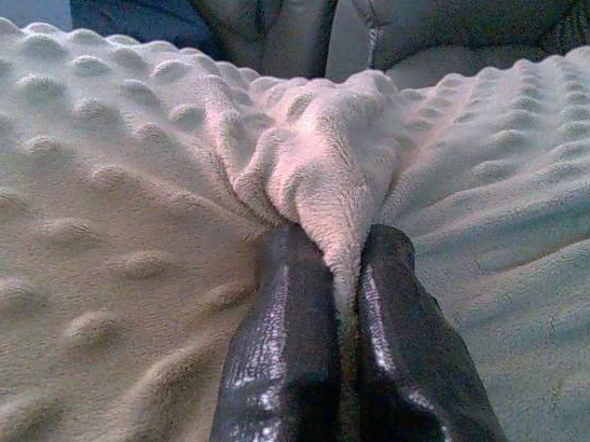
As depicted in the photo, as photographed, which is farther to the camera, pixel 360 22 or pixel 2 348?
pixel 360 22

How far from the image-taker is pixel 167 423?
74 millimetres

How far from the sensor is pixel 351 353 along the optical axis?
0.228 feet

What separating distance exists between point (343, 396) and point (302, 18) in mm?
1008

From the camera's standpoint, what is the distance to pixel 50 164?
0.104 metres

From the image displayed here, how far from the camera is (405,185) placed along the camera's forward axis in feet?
0.387

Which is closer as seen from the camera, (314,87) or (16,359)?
(16,359)

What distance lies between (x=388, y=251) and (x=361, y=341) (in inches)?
0.75

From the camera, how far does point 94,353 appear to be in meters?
0.079

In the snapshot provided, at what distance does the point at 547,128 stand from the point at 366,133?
0.252 ft

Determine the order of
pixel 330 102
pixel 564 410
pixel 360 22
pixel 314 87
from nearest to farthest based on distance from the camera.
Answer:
pixel 564 410
pixel 330 102
pixel 314 87
pixel 360 22

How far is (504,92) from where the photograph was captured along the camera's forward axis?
0.187 m

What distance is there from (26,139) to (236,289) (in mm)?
64

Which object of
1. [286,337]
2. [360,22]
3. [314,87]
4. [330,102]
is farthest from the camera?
[360,22]

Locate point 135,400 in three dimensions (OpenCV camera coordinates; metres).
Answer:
(-0.027, 0.031, 0.075)

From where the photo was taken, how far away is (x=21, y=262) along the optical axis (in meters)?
0.086

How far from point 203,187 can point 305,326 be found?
59 mm

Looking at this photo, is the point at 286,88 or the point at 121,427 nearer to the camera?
the point at 121,427

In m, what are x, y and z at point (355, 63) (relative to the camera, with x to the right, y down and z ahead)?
(0.117, -0.304, 0.848)

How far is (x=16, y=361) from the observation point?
7.5cm

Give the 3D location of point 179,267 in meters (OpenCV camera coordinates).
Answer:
(-0.025, 0.010, 0.096)

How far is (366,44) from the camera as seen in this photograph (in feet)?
2.580

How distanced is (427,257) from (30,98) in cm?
11.2
